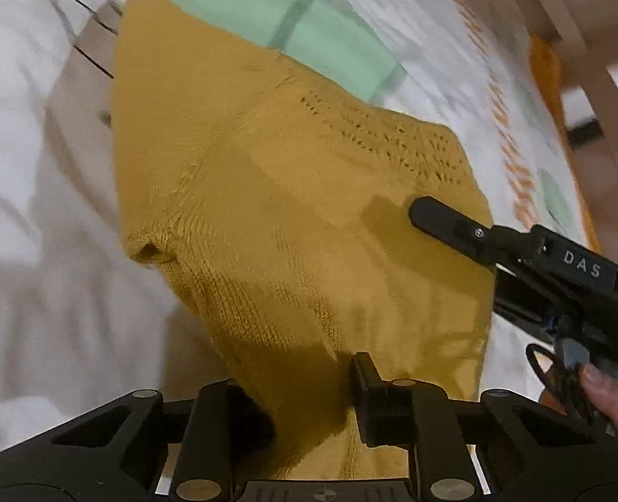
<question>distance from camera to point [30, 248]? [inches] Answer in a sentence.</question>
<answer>In camera coordinates, point [30, 248] has a depth of 4.8 inches.</answer>
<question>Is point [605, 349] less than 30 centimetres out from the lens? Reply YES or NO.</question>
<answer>YES</answer>
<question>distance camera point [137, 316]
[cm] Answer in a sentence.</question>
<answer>Point [137, 316] sits 14.5 centimetres from the camera.</answer>
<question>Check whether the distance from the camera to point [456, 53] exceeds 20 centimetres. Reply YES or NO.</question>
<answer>YES</answer>
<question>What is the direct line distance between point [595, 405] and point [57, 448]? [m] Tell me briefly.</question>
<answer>Straight-line distance, point [595, 405] to point [57, 448]: 0.248 metres.</answer>
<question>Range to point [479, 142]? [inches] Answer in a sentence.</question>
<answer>The distance between the lens and point [479, 142] is 18.5 inches.</answer>
